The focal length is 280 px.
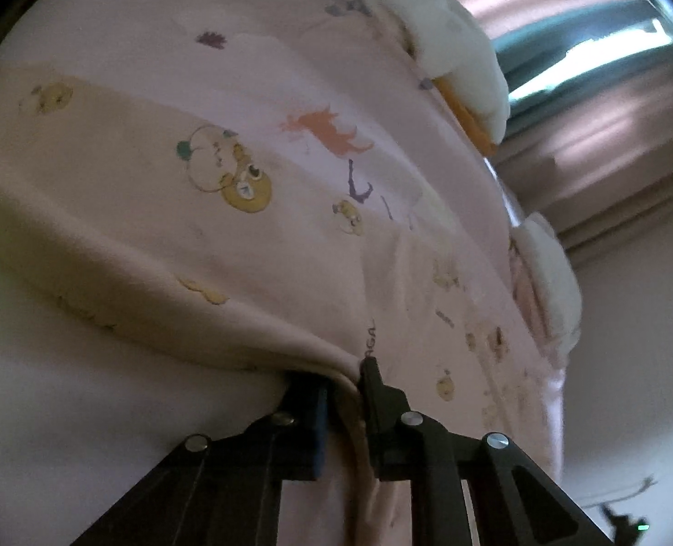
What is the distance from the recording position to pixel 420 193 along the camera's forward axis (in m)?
0.225

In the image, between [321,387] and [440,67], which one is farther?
[440,67]

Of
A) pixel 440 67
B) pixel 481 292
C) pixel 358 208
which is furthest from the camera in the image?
pixel 440 67

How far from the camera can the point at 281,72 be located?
15.7 centimetres

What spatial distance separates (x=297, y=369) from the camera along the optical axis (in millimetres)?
88

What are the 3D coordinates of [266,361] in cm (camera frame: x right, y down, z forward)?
(-2.1, 2.7, 8.2)

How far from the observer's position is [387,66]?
274 mm

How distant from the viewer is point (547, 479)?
43 mm

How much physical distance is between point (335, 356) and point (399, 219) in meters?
0.120

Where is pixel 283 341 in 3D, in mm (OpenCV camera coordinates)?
(-16, 20, 81)

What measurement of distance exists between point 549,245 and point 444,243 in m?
0.331

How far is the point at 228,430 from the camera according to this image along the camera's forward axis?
69 mm

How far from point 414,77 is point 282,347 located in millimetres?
389

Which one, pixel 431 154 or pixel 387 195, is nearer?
pixel 387 195

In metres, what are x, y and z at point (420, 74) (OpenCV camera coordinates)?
(0.117, -0.284, 0.317)

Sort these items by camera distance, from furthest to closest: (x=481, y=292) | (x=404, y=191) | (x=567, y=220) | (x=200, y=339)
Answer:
1. (x=567, y=220)
2. (x=481, y=292)
3. (x=404, y=191)
4. (x=200, y=339)

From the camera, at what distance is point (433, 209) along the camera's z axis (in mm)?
231

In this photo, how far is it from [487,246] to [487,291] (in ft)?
0.320

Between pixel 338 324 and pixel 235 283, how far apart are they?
4.2cm

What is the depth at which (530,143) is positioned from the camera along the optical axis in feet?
2.881

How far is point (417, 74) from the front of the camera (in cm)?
31.4

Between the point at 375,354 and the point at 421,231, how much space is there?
0.372 ft
